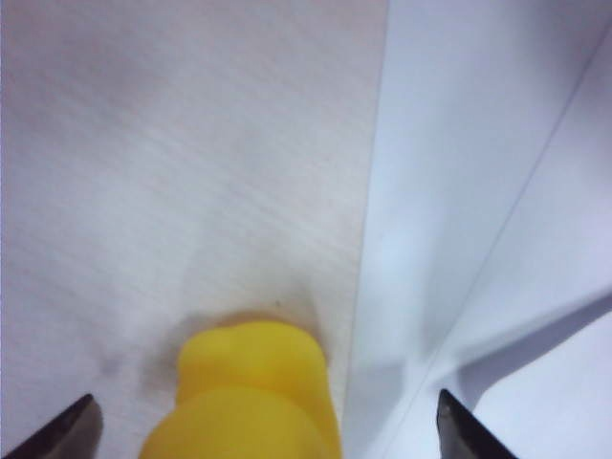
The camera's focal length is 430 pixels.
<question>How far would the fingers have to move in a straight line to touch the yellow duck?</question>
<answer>Roughly 1.5 cm.</answer>
